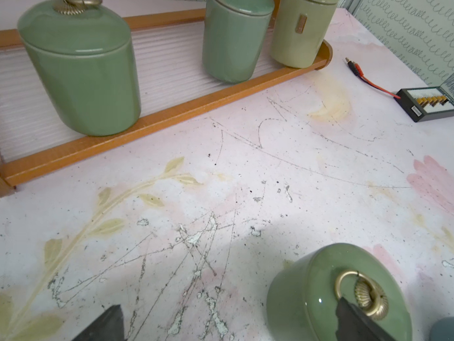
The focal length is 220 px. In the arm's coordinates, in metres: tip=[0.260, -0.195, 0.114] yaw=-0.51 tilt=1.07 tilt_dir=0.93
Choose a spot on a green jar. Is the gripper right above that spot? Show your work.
Green jar: at (75, 37)
Where the gripper would land: (203, 331)
Offset right in the picture ≈ -0.114 m
Offset up in the picture ≈ 0.159 m
Picture right, in the arm's axes = (cos(yaw), sin(yaw)) = (cos(-0.51), sin(-0.51)) = (0.873, -0.488)
Picture up, in the arm's axes = (-sin(yaw), cos(yaw)) = (0.488, 0.873)
Move = offset right · picture right + offset up · picture up = -0.114 · (0.873, -0.488) + 0.159 · (0.488, 0.873) = (-0.022, 0.194) m
Target = tip + move = (0.260, -0.195) + (-0.022, 0.194) = (0.238, -0.001) m
Distance to move = √((-0.022)² + 0.194²) = 0.195 m
Lined up (within 0.02 m)? 0.195 ≥ 0.02, so no
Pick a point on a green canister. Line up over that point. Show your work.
Green canister: at (303, 18)
Where the gripper would land: (203, 331)
Offset right in the picture ≈ 0.101 m
Offset up in the picture ≈ 0.342 m
Picture right, in the arm's axes = (cos(yaw), sin(yaw)) = (cos(-0.51), sin(-0.51)) = (0.873, -0.488)
Picture up, in the arm's axes = (-sin(yaw), cos(yaw)) = (0.488, 0.873)
Move = offset right · picture right + offset up · picture up = 0.101 · (0.873, -0.488) + 0.342 · (0.488, 0.873) = (0.255, 0.249) m
Target = tip + move = (0.260, -0.195) + (0.255, 0.249) = (0.515, 0.054) m
Distance to move = √(0.255² + 0.249²) = 0.356 m
Already lined up (within 0.02 m)? 0.356 ≥ 0.02, so no
